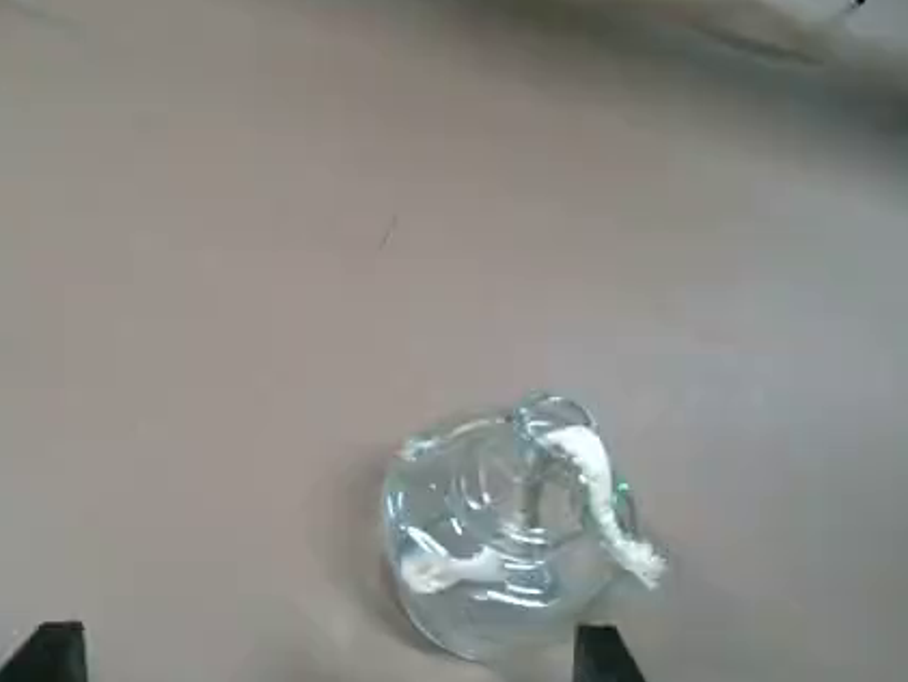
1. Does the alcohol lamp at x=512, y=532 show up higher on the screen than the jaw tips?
Yes.
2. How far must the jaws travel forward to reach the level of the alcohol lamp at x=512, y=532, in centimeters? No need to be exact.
Close to 9 centimeters.
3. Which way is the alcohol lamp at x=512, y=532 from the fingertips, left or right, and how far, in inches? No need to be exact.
Estimate: 2 inches to the right.
